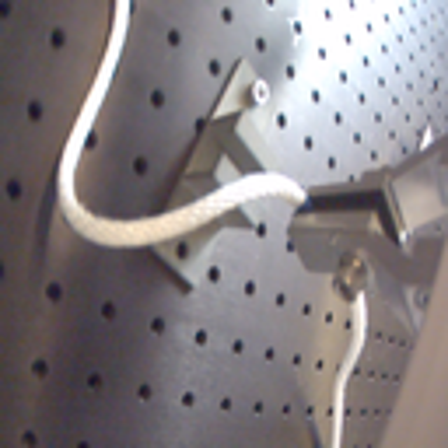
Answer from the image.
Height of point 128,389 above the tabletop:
0cm
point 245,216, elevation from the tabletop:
3cm
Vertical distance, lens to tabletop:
15cm
